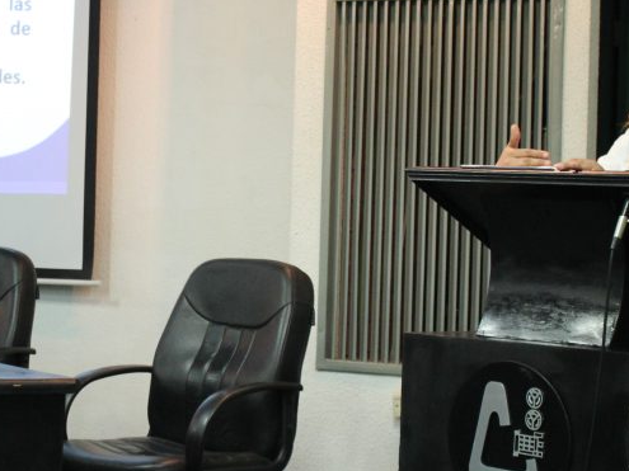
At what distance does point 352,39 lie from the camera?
4374 millimetres

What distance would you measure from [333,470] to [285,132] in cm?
140

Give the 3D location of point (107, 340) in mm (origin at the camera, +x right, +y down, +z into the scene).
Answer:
(-802, 410, 5397)

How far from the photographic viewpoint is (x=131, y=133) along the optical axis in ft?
17.7

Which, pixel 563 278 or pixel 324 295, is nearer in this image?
pixel 563 278

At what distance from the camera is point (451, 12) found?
4.28 metres

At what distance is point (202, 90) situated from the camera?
5.30 m

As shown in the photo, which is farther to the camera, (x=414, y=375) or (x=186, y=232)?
(x=186, y=232)

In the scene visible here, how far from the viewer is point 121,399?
5397 millimetres

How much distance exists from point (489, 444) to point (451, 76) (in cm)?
222

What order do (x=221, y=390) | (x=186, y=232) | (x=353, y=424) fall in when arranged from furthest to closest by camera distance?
1. (x=186, y=232)
2. (x=353, y=424)
3. (x=221, y=390)

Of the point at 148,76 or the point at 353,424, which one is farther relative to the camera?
the point at 148,76

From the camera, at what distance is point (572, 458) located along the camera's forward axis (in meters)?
2.15

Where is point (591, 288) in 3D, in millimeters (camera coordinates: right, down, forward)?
(421, 81, 2204)

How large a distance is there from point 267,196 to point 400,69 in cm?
107

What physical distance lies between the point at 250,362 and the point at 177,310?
0.35 m

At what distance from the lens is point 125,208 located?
5.40 metres

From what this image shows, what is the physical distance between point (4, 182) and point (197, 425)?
7.82 feet

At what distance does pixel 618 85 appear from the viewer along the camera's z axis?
15.0ft

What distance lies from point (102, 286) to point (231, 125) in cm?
81

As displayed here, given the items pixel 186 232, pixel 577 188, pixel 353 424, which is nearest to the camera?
pixel 577 188

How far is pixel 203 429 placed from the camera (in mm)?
3302

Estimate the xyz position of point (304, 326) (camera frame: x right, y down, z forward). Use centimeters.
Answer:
(-3, 24, 369)
